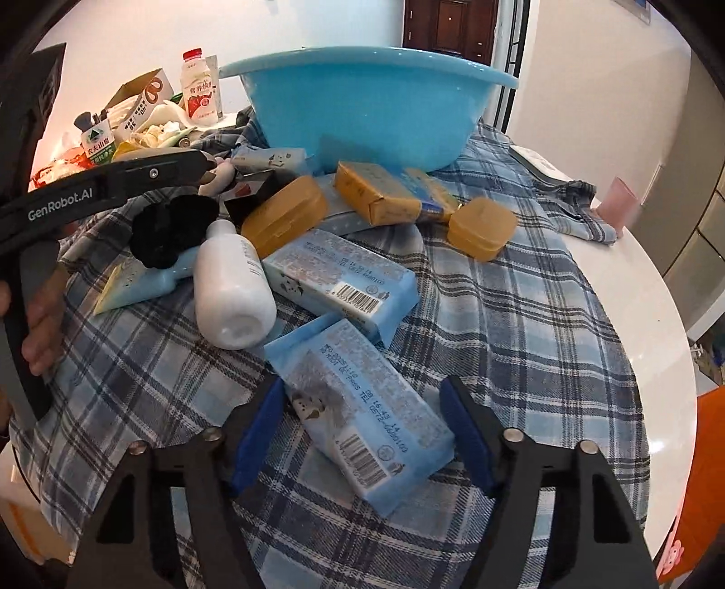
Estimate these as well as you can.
Q: In this picture, how far from the camera is the spot at pixel (263, 385)?
A: around 10.1 cm
Q: In this picture, how far from the camera is the spot at pixel (559, 357)?
A: around 13.5 cm
Q: In this picture, how far from the camera is the spot at pixel (294, 531)?
A: around 8.4 cm
Q: In this picture, how far from the camera is the spot at pixel (556, 285)?
A: around 16.8 cm
Q: In this picture, how far from the camera is the spot at pixel (394, 96)?
A: around 15.1 cm
